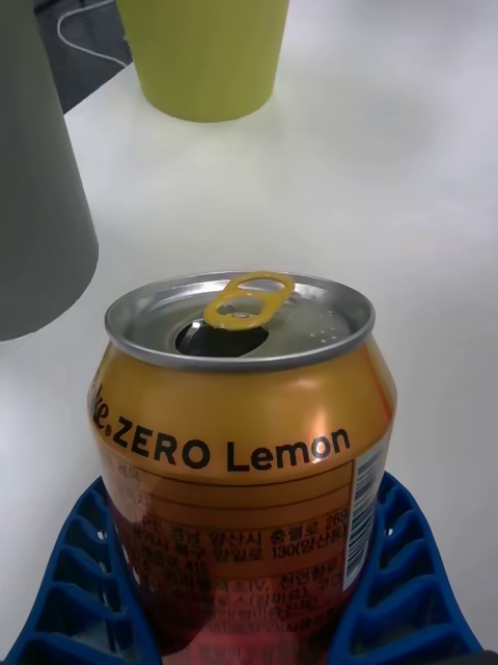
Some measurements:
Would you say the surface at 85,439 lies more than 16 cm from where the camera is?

yes

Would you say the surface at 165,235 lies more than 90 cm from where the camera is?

no

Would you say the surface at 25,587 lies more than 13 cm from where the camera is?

yes

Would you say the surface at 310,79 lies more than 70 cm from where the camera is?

no

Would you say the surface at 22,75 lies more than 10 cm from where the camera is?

yes

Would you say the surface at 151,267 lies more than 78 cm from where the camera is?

no

